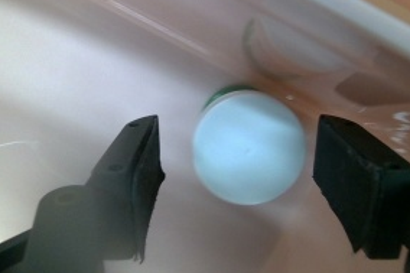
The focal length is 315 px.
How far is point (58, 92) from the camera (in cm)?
16.4
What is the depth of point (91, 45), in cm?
16.1
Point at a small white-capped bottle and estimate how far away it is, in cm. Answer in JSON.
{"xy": [248, 146], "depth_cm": 10.6}
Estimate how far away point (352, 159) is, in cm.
7.9
